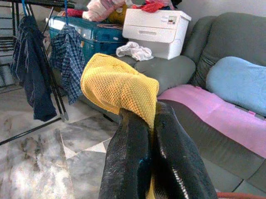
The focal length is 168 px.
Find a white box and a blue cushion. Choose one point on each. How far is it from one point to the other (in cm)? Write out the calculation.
White box: pixel (156, 27), depth: about 101.2 cm
Blue cushion: pixel (237, 82), depth: about 100.5 cm
Offset in the image plane: about 59.1 cm
Depth offset = 101.2 - 100.5 = 0.7 cm
Total distance = sqrt(offset in the image plane^2 + depth offset^2) = sqrt(59.1^2 + 0.7^2) = 59.1 cm
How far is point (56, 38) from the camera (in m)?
0.755
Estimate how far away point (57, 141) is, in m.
1.089
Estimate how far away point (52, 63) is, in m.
0.774
